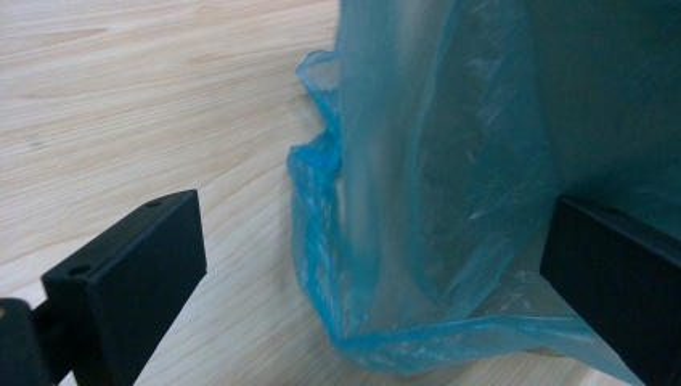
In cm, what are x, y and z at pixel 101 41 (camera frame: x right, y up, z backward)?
(-15.7, 10.0, -22.8)

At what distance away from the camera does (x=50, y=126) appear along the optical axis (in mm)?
181

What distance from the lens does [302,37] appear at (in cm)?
27.4

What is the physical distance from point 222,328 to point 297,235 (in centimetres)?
5.3

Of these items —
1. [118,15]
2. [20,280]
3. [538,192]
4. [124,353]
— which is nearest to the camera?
[124,353]

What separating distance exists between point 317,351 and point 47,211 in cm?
13.4

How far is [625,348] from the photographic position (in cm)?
6.8

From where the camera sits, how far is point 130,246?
65mm

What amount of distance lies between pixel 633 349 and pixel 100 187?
0.201 m

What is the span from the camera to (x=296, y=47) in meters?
0.265

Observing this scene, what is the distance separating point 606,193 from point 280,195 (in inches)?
5.45

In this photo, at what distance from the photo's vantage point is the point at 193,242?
0.295 feet

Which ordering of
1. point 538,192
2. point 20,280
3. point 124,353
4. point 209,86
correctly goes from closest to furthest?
point 124,353 < point 538,192 < point 20,280 < point 209,86

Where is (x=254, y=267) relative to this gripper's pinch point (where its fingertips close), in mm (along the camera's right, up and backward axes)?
(-48, -26, -44)

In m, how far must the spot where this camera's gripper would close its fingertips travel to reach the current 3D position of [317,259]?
0.060

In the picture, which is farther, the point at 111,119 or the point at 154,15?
the point at 154,15

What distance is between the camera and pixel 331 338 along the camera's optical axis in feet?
0.478

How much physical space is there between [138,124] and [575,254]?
20.8 cm

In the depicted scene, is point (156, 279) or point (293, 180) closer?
point (156, 279)

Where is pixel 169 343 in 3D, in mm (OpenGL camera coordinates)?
(-66, -58, -133)

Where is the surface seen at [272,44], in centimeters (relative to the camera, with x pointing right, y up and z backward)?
(-5.1, 11.2, -26.2)

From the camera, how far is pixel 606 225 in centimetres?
7.3

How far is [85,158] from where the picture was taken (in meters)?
0.174

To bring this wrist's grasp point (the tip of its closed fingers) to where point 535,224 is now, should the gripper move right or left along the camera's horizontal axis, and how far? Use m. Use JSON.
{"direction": "right", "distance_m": 0.042}

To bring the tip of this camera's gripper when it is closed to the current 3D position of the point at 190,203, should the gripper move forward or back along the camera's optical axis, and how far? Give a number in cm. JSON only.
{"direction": "back", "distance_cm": 2.6}

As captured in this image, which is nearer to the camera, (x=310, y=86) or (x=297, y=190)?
(x=297, y=190)

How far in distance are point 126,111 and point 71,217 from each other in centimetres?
7.1
